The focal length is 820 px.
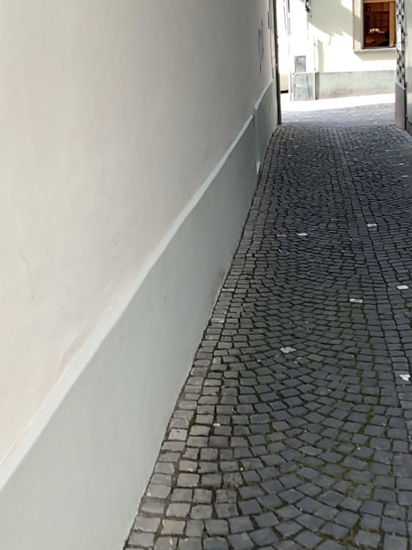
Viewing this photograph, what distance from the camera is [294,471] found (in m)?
3.03

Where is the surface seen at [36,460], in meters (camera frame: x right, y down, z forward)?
(-0.39, 0.42, 1.92)

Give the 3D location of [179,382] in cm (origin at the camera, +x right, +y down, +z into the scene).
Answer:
(-12, 47, 365)

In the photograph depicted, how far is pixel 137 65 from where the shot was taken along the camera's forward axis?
3.06 m

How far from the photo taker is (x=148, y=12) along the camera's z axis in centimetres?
328

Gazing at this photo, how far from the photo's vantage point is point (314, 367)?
12.9 feet

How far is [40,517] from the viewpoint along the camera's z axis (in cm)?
193

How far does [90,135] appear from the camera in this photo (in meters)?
2.48

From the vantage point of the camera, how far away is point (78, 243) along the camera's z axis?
93.1 inches

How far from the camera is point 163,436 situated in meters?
3.27

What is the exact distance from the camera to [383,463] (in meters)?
3.06

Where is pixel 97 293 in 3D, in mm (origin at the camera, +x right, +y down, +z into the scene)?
(-329, 56, 2539)

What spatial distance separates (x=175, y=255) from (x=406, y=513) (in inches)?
59.6
